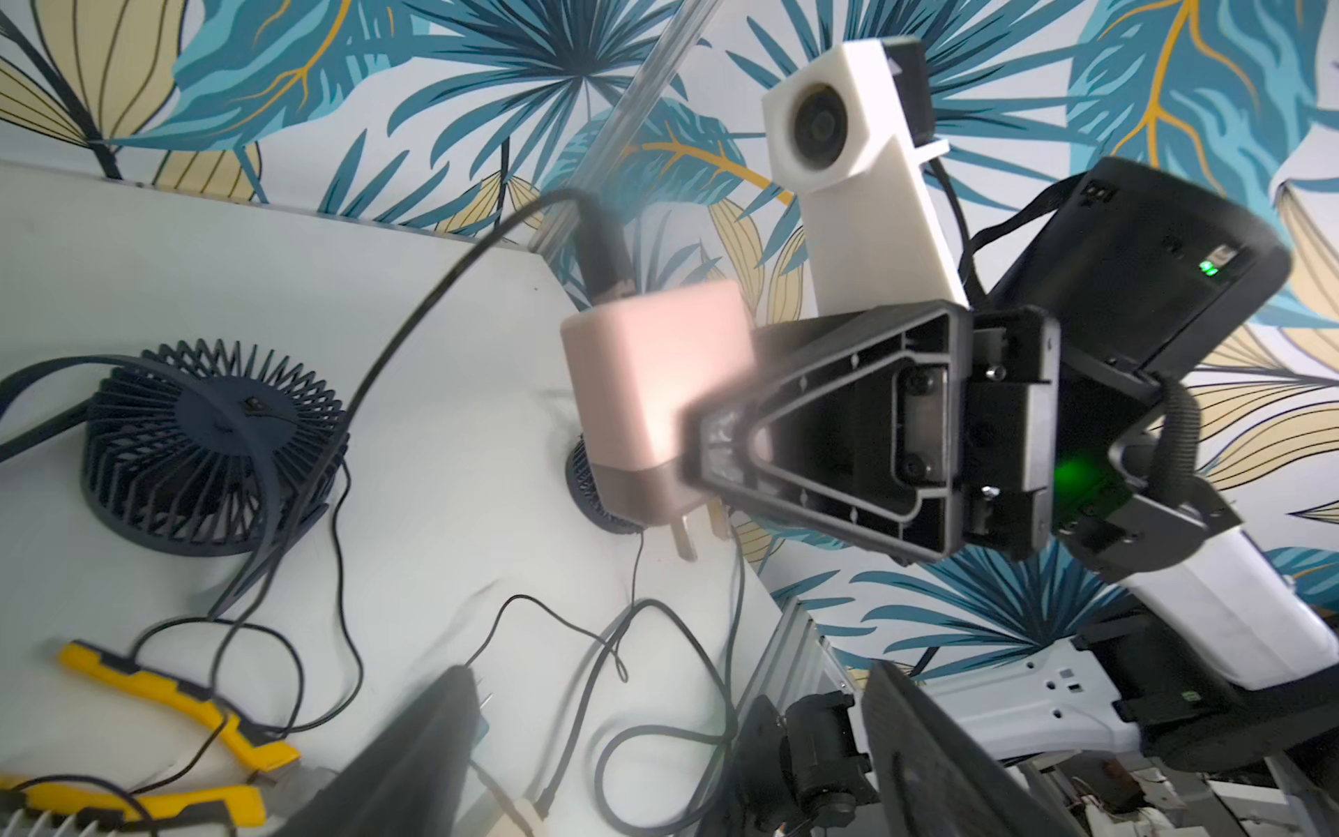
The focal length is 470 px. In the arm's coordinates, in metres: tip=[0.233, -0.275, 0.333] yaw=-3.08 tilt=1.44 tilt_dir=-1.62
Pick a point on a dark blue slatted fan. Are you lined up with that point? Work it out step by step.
Dark blue slatted fan: pixel (203, 449)
Going straight down, the gripper lands: below the picture
Gap right in the picture ≈ -0.151 m
Gap up in the picture ≈ 0.167 m
Picture right, in the arm's axes = (cos(yaw), sin(yaw)) = (cos(-3.08), sin(-3.08)) = (-0.998, -0.062)
Picture up, in the arm's axes = (-sin(yaw), cos(yaw)) = (0.062, -0.998)
Move = gap right * picture right + gap up * picture up = -0.151 * (-0.998, -0.062) + 0.167 * (0.062, -0.998) = (0.161, -0.157) m
Target = tip + move = (0.233, -0.275) + (0.161, -0.157) = (0.394, -0.432) m
Length of the move = sqrt(0.161^2 + (-0.157)^2) = 0.225 m
Lined up (within 0.02 m)? 0.225 >= 0.02, so no
